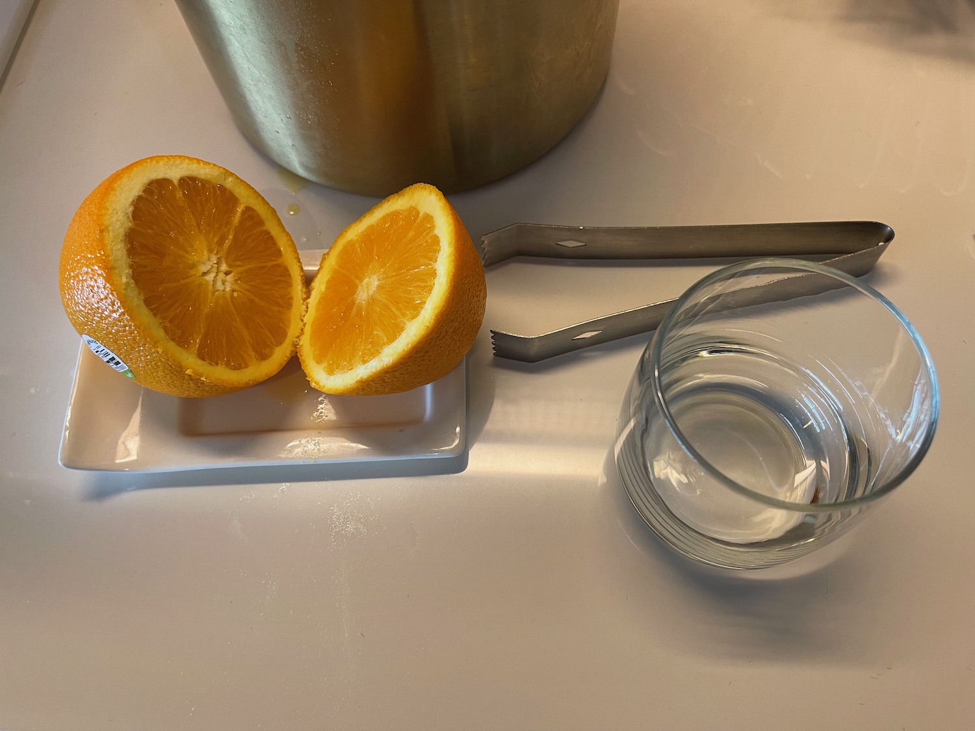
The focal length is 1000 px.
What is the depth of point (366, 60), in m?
0.30
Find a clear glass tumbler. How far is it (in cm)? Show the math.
Pixel: (772, 411)
Edge pixels: (643, 516), (898, 312)
Size in pixels = √((898 - 643)² + (516 - 312)²) = 327 px
Real size ≈ 10.1 cm
Distance from the camera = focal length × real size / size in pixels = 1000 × 10.1 / 327 = 30.9 cm
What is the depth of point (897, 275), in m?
0.36
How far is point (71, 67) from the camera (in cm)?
42.5
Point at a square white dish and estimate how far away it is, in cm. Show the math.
Pixel: (255, 424)
Edge pixels: (65, 424), (463, 421)
Size in pixels = √((463 - 65)² + (424 - 421)²) = 398 px
Real size ≈ 12.8 cm
Distance from the camera = focal length × real size / size in pixels = 1000 × 12.8 / 398 = 32.2 cm
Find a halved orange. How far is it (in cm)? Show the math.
Pixel: (182, 278)
Edge pixels: (87, 198), (286, 362)
Size in pixels = √((286 - 87)² + (362 - 198)²) = 258 px
Real size ≈ 7.9 cm
Distance from the camera = focal length × real size / size in pixels = 1000 × 7.9 / 258 = 30.6 cm
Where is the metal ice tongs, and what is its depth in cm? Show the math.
Pixel: (671, 245)
Edge pixels: (487, 265), (893, 233)
Size in pixels = √((893 - 487)² + (265 - 233)²) = 407 px
Real size ≈ 14.3 cm
Distance from the camera = focal length × real size / size in pixels = 1000 × 14.3 / 407 = 35.1 cm
